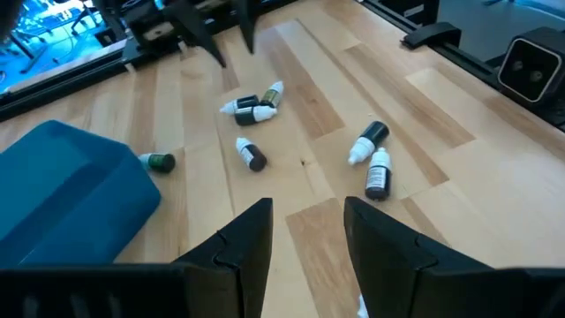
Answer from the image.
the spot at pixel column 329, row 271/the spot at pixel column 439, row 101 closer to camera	The spot at pixel column 329, row 271
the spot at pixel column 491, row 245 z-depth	186 millimetres
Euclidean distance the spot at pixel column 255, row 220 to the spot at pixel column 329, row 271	140 millimetres
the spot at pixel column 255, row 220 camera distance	84 millimetres
